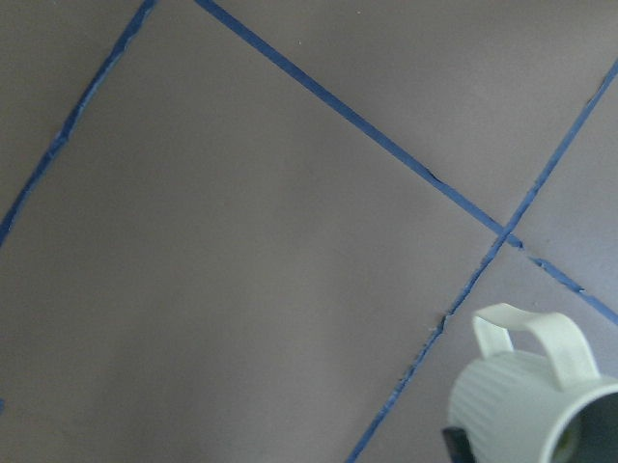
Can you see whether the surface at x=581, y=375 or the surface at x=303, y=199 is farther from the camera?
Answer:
the surface at x=303, y=199
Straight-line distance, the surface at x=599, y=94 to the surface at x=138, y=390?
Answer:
552 millimetres
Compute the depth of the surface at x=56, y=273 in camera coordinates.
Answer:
397 millimetres
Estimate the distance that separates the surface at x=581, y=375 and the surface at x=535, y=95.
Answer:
317 millimetres
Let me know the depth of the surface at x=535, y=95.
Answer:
454 millimetres
